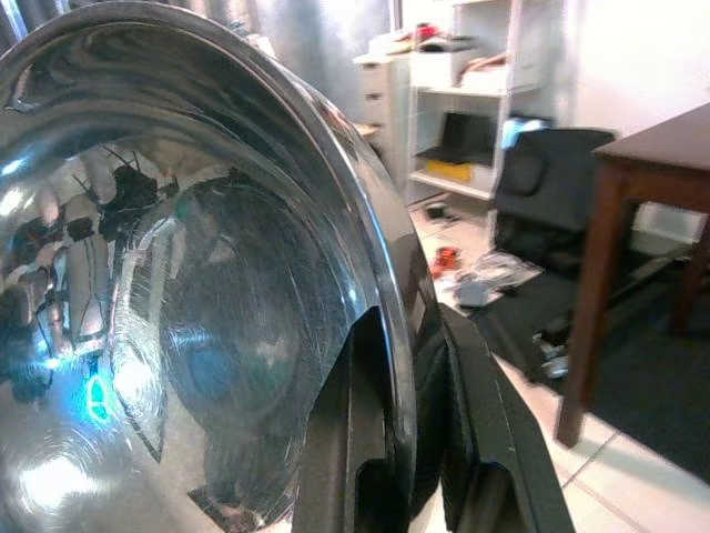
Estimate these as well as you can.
Behind the surface at (x=46, y=101), at a greater camera distance, sits the surface at (x=544, y=368), by 973 millimetres.
In camera coordinates, the surface at (x=247, y=231) has a depth of 121 millimetres.
The camera sees the surface at (x=28, y=173) at a depth of 137 millimetres.
In this image, the depth of the surface at (x=224, y=227) is roughly 126 millimetres.
From the surface at (x=74, y=58) to the surface at (x=544, y=368) it is 1162 millimetres.
